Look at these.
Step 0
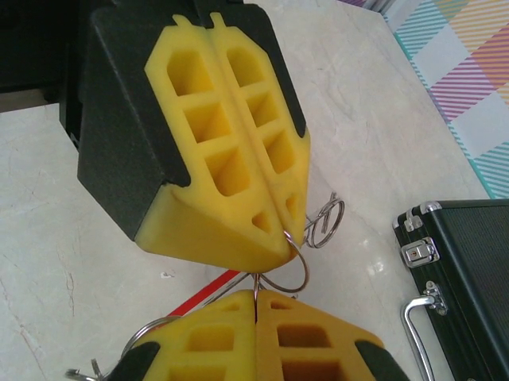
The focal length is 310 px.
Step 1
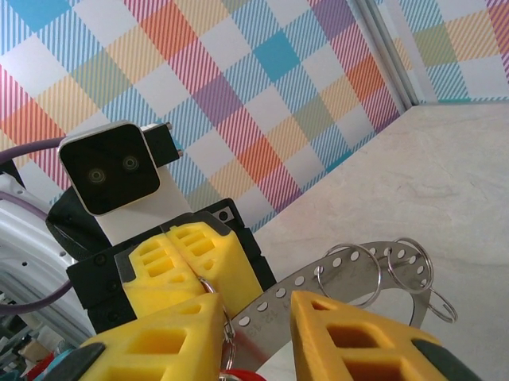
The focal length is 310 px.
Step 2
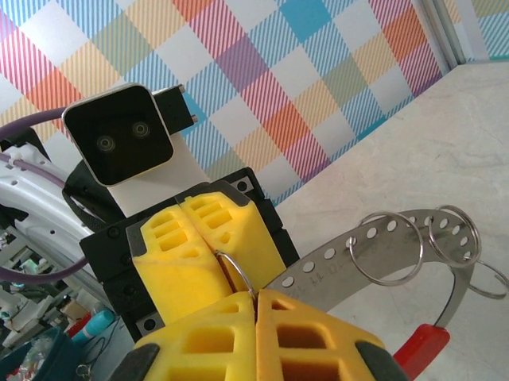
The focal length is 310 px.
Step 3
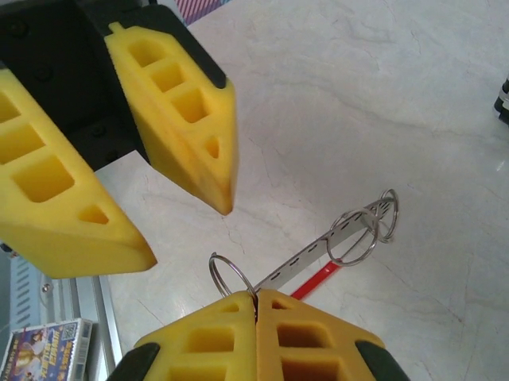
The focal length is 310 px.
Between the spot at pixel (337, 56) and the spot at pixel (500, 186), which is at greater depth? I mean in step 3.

the spot at pixel (337, 56)

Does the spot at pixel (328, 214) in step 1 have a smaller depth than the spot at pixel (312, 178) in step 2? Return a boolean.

true

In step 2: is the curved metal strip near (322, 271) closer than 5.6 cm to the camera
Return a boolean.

false

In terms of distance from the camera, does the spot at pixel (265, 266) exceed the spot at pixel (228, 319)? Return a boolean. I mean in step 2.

true

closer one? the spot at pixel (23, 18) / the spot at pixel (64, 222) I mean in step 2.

the spot at pixel (64, 222)

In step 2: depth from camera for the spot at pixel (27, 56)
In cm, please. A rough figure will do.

60 cm

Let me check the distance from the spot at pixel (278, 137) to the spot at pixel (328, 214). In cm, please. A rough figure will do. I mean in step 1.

25 cm

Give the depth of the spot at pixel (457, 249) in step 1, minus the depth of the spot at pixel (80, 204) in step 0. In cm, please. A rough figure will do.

13 cm

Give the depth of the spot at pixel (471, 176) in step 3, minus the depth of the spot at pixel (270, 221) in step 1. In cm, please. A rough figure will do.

-45 cm

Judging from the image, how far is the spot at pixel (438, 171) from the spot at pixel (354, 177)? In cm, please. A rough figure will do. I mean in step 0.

18 cm

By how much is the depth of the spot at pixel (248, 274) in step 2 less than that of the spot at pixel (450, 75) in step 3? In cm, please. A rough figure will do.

27 cm

